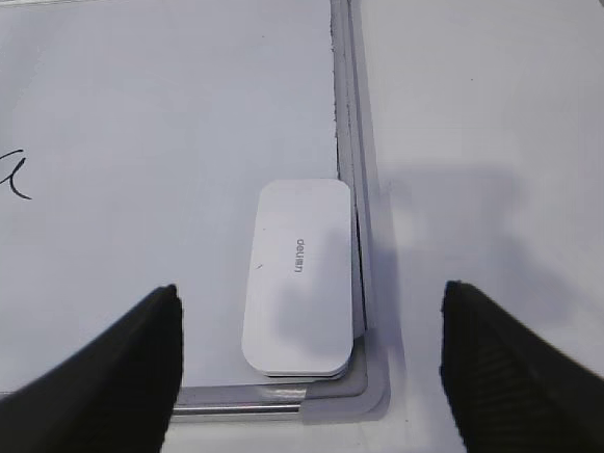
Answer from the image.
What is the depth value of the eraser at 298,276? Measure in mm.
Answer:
I'd estimate 300 mm.
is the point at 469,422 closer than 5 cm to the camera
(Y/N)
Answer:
N
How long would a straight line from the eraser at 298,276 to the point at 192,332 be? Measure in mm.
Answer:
76 mm or so.
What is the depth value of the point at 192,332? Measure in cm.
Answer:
That's 31.7 cm.
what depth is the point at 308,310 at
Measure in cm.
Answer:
Looks like 28.7 cm.
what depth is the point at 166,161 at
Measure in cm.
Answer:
Close to 40.0 cm.
